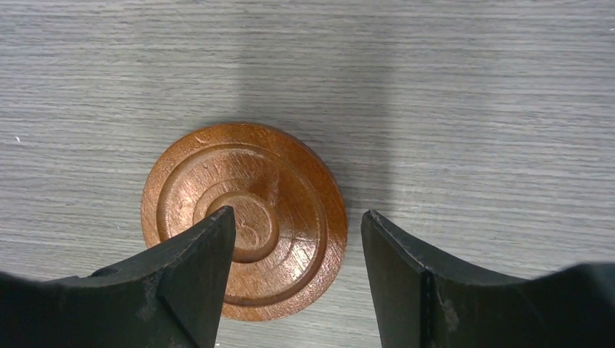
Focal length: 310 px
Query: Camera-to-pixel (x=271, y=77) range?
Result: 15.2 cm
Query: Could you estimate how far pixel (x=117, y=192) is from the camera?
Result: 17.8 cm
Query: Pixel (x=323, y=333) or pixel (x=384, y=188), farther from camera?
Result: pixel (x=323, y=333)
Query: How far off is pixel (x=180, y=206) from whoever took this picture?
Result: 16.8 cm
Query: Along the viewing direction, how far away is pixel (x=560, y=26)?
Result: 13.3 cm
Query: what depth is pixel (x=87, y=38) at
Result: 15.8 cm
